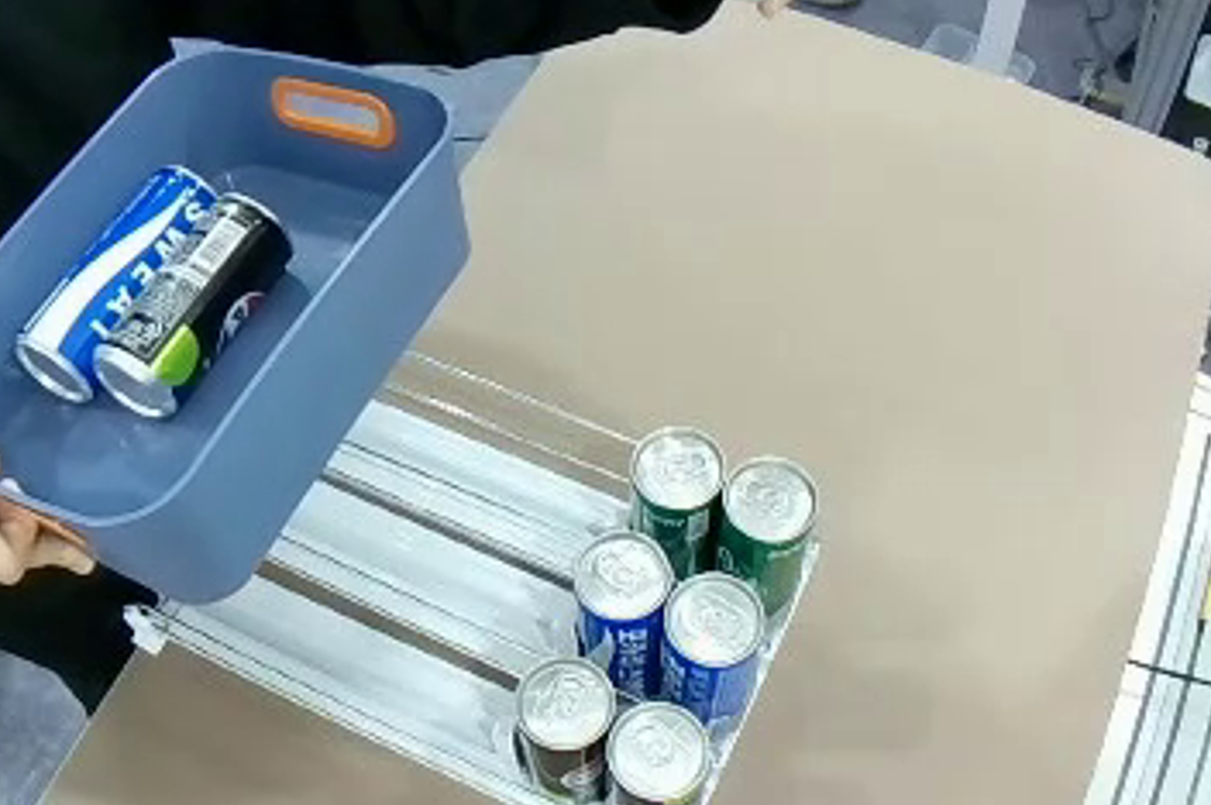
> which of the blue-and-white can at <159, 221> and the blue bin at <180, 503> does the camera see from farther away
the blue-and-white can
> What's the biggest dimension of the dark can at <204, 297> in cm? A rough figure will do.
12 centimeters
> What's the length of the vector from the dark can at <204, 297> to the blue bin at <180, 503> in cm? A rough figure will do.
13 centimeters
> Estimate, in the real 3D scene, the distance from the blue-and-white can at <159, 221> to the rack at <411, 596>. (Unit: cm) A rough figure will do.
30 centimeters
> Who's farther from the camera here, the dark can at <204, 297> or the rack at <411, 596>?
the rack
